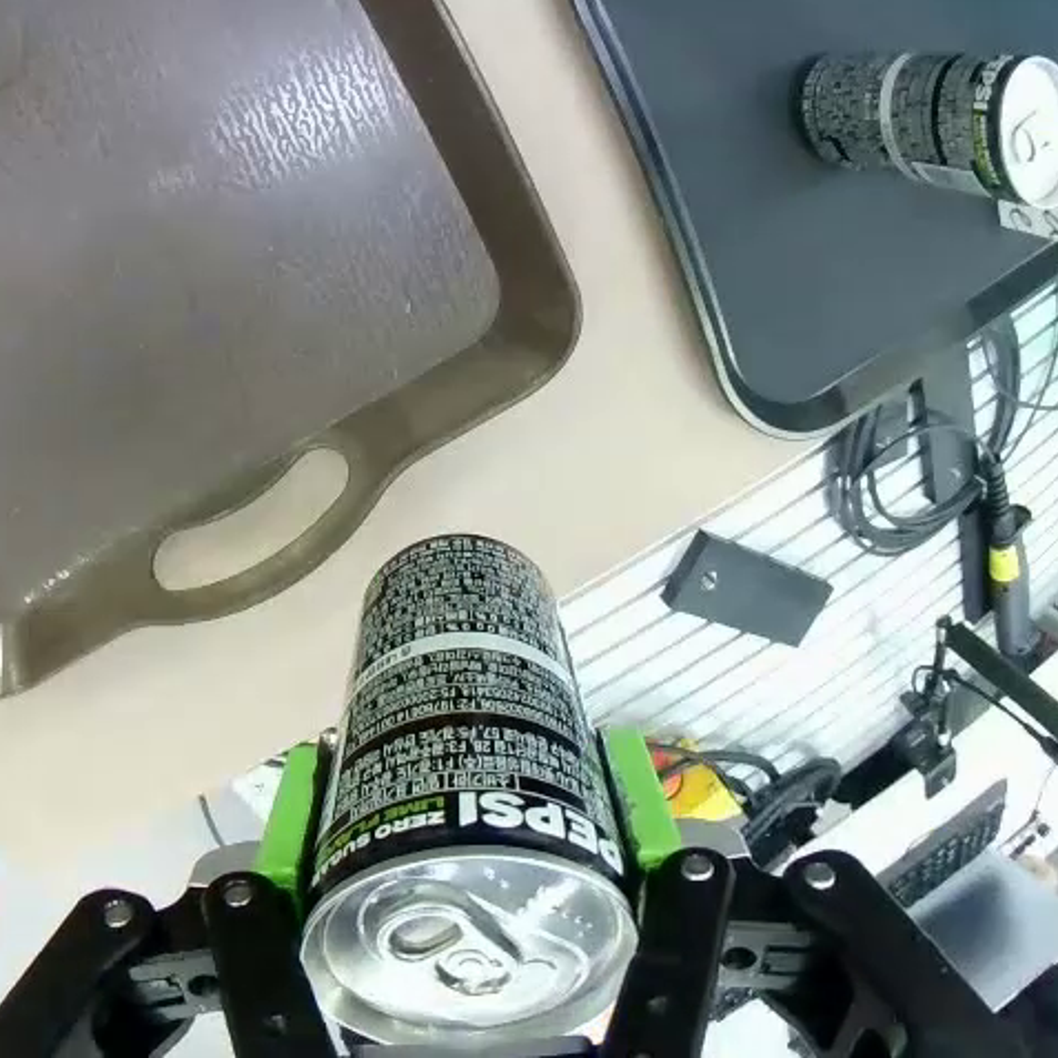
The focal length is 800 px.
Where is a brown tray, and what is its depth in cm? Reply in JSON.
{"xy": [85, 258], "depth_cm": 23.9}
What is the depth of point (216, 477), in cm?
29.1
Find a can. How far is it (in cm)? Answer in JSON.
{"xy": [469, 908], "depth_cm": 10.0}
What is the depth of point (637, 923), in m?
0.101
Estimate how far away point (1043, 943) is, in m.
0.729
